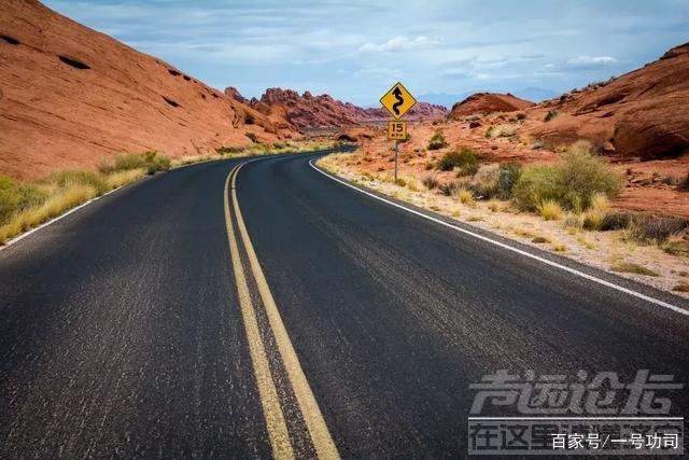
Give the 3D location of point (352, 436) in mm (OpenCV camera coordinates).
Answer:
(50, 1284, 2787)

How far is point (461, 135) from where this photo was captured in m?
37.2

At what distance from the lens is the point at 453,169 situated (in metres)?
22.2

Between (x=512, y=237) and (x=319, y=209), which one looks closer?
(x=512, y=237)

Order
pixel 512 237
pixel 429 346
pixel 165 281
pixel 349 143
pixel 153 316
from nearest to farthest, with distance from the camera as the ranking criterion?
pixel 429 346 → pixel 153 316 → pixel 165 281 → pixel 512 237 → pixel 349 143

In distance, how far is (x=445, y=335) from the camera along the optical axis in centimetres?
422

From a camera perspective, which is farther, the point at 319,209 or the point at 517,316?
the point at 319,209

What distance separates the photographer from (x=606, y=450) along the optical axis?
2.67 meters

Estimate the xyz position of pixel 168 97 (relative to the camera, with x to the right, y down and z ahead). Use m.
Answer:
(-20.55, -15.46, 52.38)

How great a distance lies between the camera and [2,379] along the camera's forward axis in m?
3.57

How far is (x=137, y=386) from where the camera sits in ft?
11.3

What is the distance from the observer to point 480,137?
3359cm

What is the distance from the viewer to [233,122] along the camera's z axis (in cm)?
6650

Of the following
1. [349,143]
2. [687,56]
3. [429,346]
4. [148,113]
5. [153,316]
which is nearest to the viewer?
[429,346]

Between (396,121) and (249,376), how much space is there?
1581cm

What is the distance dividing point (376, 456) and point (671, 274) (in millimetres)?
5768

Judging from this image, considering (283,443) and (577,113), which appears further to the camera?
(577,113)

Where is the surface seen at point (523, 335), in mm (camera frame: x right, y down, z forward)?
(1681, 990, 4207)

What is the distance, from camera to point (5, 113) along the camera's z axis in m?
27.0

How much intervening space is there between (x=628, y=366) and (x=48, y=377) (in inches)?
182

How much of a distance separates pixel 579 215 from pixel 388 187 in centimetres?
818

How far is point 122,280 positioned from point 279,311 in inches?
105

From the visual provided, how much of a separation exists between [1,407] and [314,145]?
6692cm
